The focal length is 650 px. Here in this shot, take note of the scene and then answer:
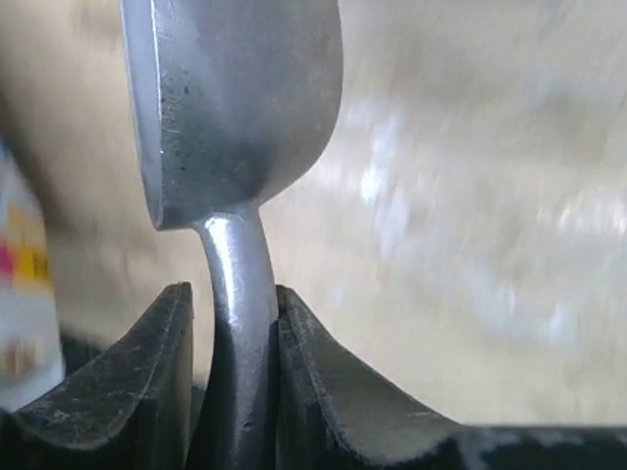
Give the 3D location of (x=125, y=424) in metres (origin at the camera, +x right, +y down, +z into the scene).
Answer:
(-0.021, 0.021, 0.069)

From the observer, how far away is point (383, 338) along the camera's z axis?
27.7 centimetres

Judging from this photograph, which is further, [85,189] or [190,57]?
[85,189]

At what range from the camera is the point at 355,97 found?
0.243 metres

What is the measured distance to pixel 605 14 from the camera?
0.648 ft

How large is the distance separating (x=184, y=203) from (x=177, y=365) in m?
0.028

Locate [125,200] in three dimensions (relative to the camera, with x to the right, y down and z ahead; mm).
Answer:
(-96, -17, 320)

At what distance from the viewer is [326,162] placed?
258 mm

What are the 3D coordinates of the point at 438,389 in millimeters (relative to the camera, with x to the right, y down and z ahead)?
(50, 63, 273)

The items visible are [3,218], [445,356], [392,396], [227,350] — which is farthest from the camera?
[3,218]

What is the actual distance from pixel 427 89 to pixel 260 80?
5.30 inches

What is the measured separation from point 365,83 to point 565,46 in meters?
0.067

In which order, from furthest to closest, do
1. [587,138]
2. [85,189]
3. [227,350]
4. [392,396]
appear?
[85,189], [587,138], [227,350], [392,396]

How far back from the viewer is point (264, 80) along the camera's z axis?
0.352ft

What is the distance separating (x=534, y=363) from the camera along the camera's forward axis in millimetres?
250

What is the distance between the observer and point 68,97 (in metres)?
0.312

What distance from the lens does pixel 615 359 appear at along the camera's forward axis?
235 mm

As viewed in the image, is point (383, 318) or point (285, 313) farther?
point (383, 318)

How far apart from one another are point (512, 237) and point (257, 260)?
140 millimetres

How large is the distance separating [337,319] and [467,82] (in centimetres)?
11.5

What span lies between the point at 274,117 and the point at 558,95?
133 mm

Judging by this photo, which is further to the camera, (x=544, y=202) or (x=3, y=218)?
(x=3, y=218)

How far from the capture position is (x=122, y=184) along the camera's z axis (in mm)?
317
